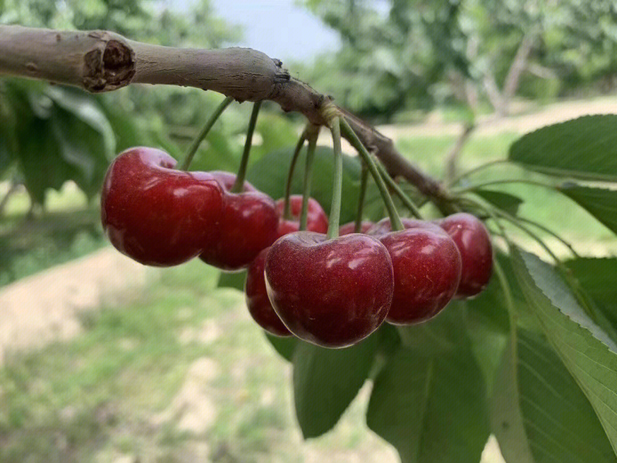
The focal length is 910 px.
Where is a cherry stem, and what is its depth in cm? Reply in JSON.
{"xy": [336, 179], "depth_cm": 19.9}
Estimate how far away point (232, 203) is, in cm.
22.7
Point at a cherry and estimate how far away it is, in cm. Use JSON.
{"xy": [159, 208], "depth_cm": 20.8}
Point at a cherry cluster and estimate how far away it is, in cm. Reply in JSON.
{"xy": [289, 255], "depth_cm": 19.3}
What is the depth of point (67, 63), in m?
0.16
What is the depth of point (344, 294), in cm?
18.9
